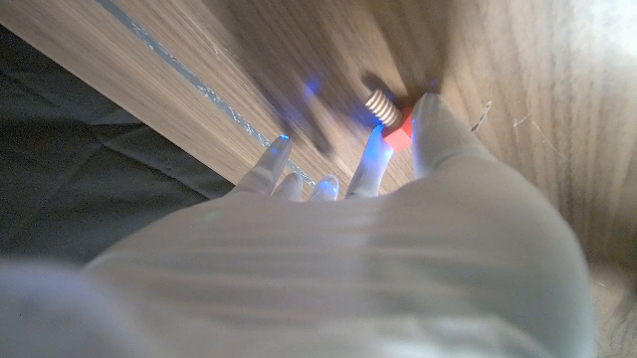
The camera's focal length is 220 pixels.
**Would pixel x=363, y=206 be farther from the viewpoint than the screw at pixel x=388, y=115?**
No

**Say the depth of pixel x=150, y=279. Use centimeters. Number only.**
6.0

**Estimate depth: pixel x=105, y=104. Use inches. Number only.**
13.8

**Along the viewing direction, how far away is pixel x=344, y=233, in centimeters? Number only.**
6.4

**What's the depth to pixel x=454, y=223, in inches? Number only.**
2.4

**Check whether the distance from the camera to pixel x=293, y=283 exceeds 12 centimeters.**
No

